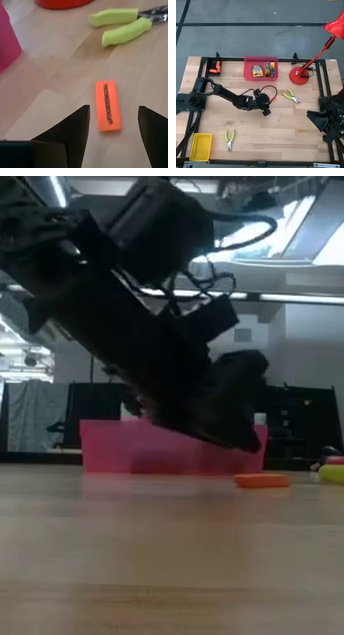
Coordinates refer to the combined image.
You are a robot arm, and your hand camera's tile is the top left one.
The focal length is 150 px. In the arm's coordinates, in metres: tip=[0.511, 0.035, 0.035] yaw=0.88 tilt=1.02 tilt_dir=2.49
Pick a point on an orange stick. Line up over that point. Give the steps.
Orange stick: at (108, 105)
Spot straight below the gripper: (113, 127)
Error right in the picture ≈ -0.003 m
Error up in the picture ≈ 0.021 m
Picture right, in the arm's axes = (cos(yaw), sin(yaw)) = (cos(0.88), sin(0.88)) = (0.637, 0.771)
Picture up, in the arm's axes = (-sin(yaw), cos(yaw)) = (-0.771, 0.637)
Move = error right × picture right + error up × picture up = -0.003 × (0.637, 0.771) + 0.021 × (-0.771, 0.637) = (-0.018, 0.011) m
New position = tip + move = (0.511, 0.035) + (-0.018, 0.011) = (0.493, 0.046) m
Length of the move = √((-0.018)² + 0.011²) = 0.021 m
Lined up before moving (within 0.02 m)? 0.021 ≥ 0.02, so no
